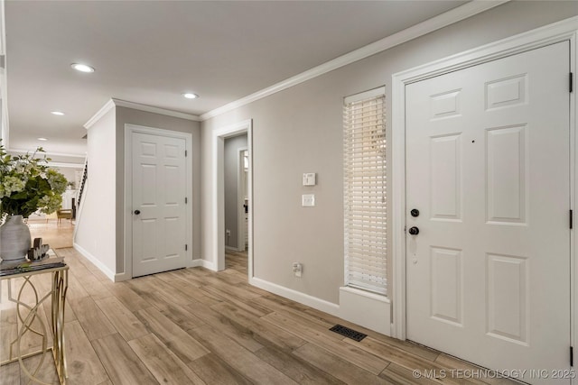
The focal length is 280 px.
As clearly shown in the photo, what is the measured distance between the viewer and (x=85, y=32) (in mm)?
2172

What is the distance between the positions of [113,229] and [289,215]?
100 inches

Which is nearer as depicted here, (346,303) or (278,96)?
(346,303)

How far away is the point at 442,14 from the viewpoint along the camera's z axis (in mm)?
1985

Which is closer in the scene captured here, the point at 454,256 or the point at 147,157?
the point at 454,256

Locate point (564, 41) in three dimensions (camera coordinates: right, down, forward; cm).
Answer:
(159, -87, 160)

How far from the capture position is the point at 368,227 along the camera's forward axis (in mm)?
2498

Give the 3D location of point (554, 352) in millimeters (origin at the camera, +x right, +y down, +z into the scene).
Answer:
(1562, 947, 1636)

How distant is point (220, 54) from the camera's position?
2.56 m

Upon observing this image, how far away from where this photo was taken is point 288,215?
3.18 m

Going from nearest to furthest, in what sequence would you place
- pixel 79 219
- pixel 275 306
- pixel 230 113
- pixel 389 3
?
pixel 389 3 < pixel 275 306 < pixel 230 113 < pixel 79 219

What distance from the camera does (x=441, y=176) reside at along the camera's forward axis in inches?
81.2

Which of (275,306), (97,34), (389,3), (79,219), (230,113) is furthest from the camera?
(79,219)

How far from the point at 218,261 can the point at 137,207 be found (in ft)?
4.62

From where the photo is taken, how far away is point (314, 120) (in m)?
2.90

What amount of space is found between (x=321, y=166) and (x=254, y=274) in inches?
69.4

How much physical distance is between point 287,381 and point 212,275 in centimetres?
257

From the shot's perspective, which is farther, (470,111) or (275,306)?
(275,306)

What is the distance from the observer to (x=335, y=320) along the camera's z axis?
8.55ft

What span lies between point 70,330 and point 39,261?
3.39ft

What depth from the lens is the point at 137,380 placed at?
1789 millimetres

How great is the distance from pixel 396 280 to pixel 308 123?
5.75 ft

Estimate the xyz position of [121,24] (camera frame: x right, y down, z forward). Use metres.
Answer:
(-1.26, -1.26, 2.09)
